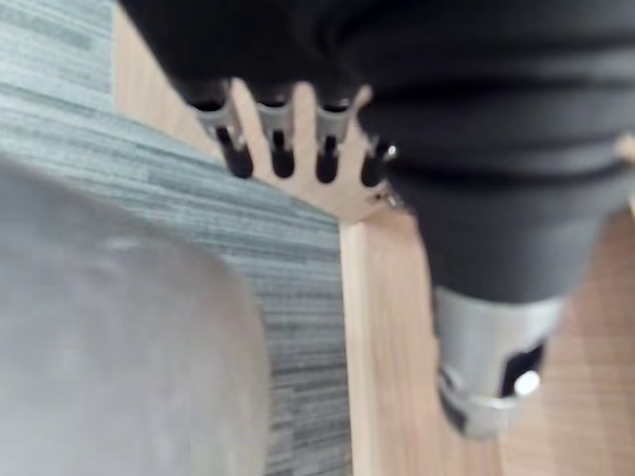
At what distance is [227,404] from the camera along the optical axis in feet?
0.190

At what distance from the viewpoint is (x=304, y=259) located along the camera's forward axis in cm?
57.8

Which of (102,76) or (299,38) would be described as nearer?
(299,38)

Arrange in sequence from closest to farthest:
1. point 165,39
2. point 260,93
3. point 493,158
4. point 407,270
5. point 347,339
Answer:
1. point 493,158
2. point 165,39
3. point 260,93
4. point 347,339
5. point 407,270

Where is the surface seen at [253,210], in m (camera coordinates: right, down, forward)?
(-0.129, -0.060, 0.545)

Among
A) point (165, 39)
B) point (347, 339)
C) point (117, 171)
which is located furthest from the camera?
point (347, 339)

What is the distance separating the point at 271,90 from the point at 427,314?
0.624 meters

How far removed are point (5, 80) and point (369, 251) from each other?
0.598 metres

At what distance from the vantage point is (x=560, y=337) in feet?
1.892

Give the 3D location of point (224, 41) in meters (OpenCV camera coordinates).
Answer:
(-0.021, -0.042, 0.063)

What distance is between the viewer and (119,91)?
0.369 m

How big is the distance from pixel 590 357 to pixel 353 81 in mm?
701

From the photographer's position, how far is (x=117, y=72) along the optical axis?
344 millimetres

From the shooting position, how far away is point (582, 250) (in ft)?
0.152

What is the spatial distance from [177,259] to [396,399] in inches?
22.28

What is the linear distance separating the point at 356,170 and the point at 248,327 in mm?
397

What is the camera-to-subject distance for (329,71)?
6.7 cm

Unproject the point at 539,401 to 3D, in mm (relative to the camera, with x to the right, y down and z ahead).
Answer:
(419, 308, 583)

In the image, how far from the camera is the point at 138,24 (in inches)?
2.71

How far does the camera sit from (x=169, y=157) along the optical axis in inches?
19.19

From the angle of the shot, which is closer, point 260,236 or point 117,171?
point 117,171

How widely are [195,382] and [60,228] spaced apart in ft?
0.118

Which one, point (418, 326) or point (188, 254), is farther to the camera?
point (418, 326)
